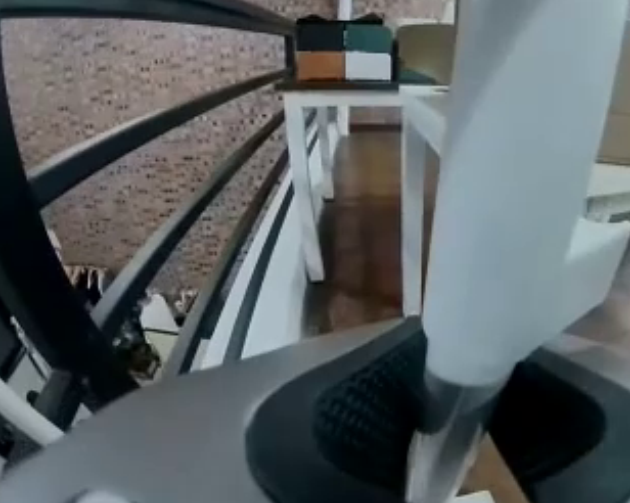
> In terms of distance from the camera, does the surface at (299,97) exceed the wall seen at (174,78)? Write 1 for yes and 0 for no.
0
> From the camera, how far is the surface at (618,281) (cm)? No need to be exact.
90 centimeters
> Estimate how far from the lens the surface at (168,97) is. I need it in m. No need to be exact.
2.82 meters
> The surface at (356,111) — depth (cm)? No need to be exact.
293 centimeters
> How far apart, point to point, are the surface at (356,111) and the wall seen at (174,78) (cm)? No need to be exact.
179 centimeters
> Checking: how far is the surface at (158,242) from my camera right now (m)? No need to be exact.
0.50 meters
